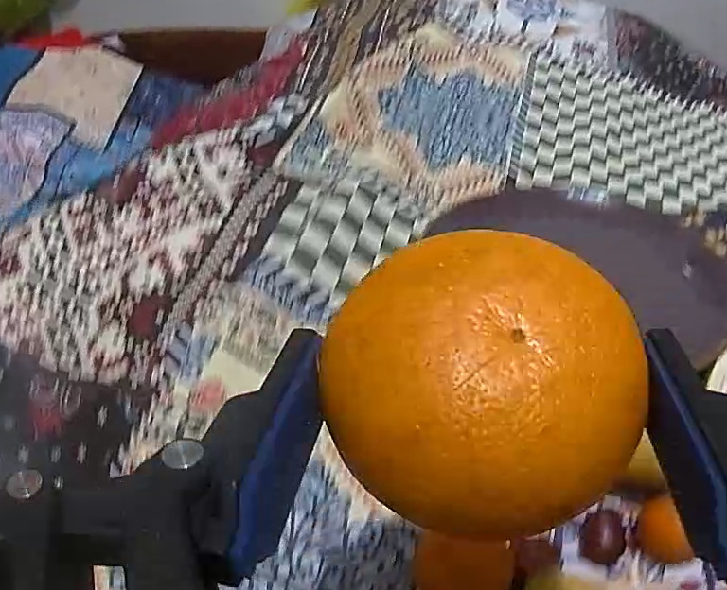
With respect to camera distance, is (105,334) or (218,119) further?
(218,119)

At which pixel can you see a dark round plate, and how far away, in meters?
(655, 263), 0.334 meters

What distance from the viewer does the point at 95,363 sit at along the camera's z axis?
279 millimetres

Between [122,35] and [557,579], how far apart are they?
0.967m

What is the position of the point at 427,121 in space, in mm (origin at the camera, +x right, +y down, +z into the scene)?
(50, -140, 454)

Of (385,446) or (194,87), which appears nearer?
(385,446)

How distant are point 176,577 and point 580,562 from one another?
0.648ft

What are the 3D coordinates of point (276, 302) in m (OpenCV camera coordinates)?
(-0.044, 0.004, 0.291)

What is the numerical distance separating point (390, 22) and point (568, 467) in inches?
22.86

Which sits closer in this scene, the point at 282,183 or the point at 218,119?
the point at 282,183

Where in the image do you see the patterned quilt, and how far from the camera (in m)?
(201, 197), 0.349 m

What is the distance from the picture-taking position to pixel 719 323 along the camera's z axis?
275mm

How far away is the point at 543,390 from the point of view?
0.088 m

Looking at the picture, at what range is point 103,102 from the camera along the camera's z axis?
0.781 metres

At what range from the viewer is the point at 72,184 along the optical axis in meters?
0.686

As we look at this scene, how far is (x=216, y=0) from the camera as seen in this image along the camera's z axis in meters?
1.356

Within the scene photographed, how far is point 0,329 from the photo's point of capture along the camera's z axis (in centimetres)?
29.1

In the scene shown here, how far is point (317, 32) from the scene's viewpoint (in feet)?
2.030

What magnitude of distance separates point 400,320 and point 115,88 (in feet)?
2.825
